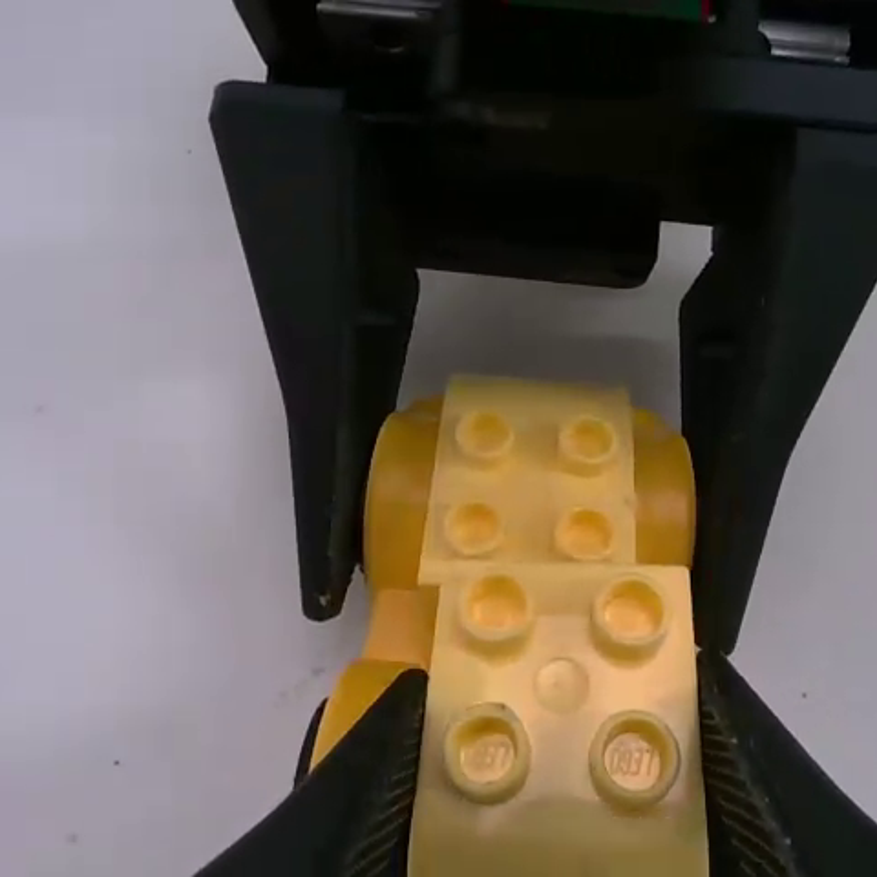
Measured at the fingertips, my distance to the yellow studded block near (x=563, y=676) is 1.2 cm.
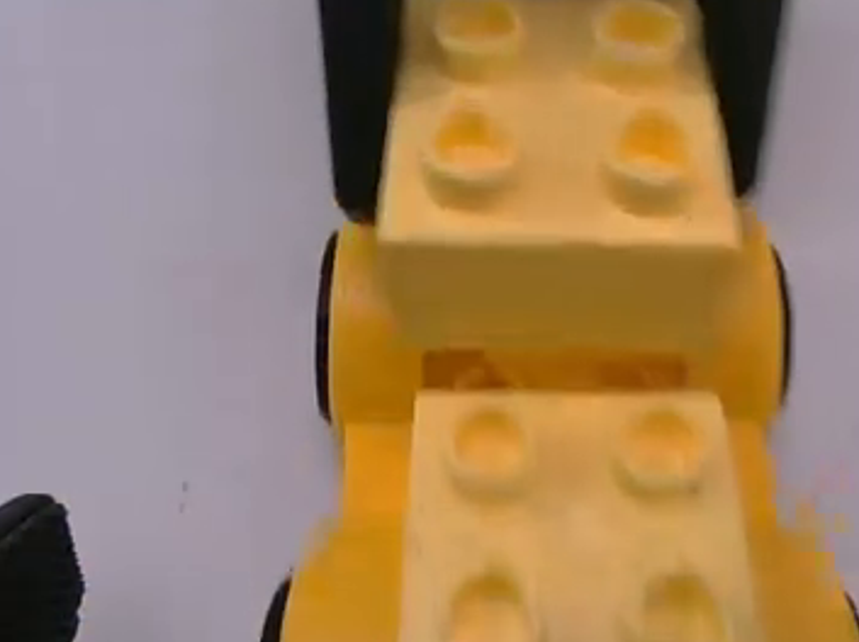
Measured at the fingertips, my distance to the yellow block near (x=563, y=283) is 2.8 cm.
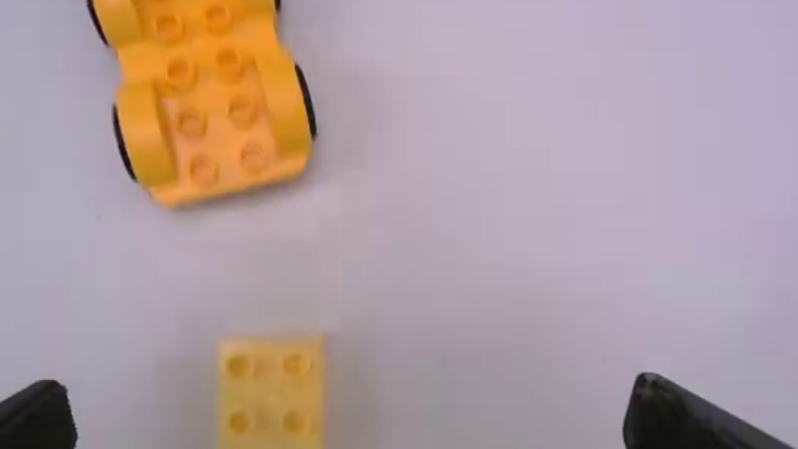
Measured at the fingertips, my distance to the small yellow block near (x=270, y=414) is 7.9 cm.
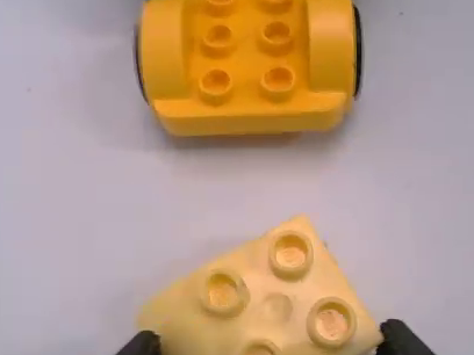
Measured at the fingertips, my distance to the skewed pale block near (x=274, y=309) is 1.0 cm.
